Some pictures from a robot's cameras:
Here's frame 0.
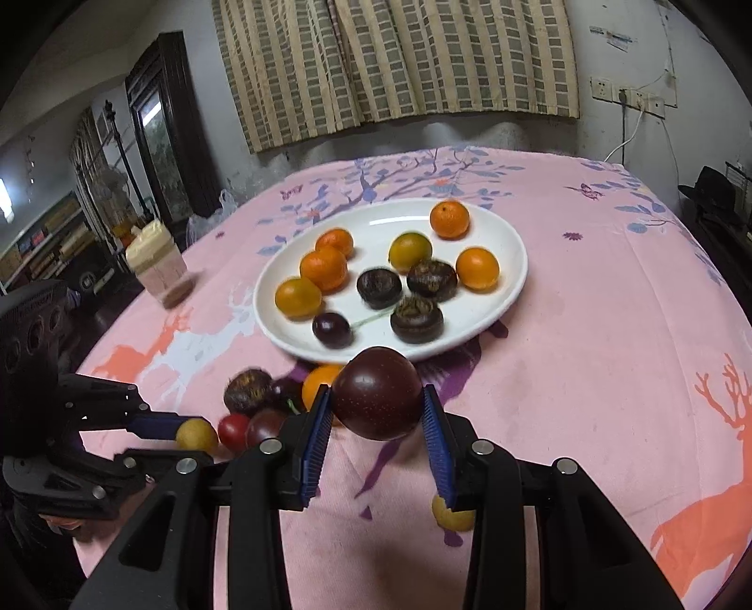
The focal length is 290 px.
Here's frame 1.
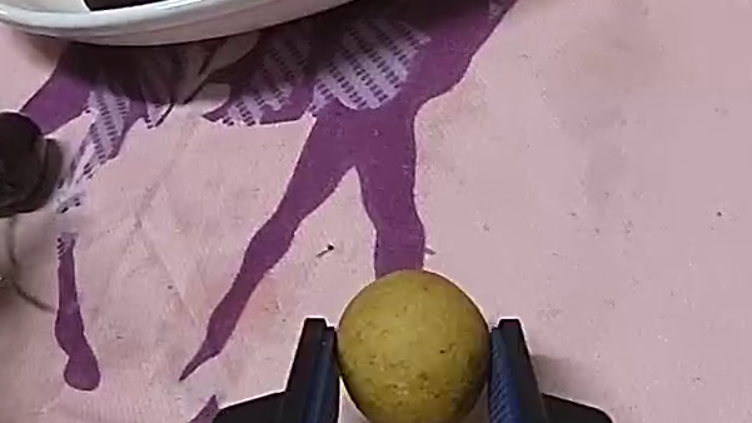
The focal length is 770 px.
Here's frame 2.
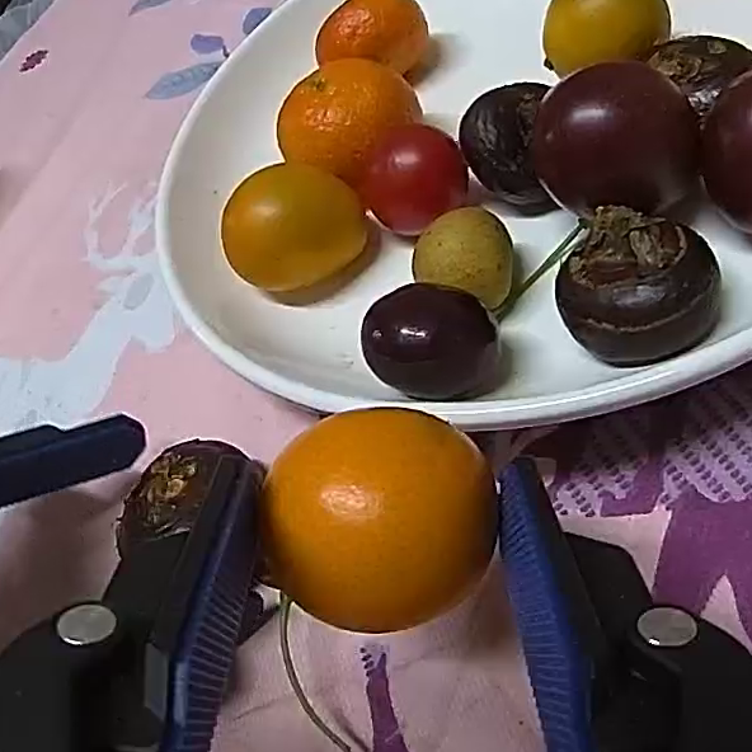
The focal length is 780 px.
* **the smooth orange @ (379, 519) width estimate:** 3.5 cm
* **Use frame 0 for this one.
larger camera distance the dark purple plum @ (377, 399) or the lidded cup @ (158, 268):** the lidded cup
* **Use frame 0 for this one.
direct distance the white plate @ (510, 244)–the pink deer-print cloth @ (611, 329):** 12.0 cm
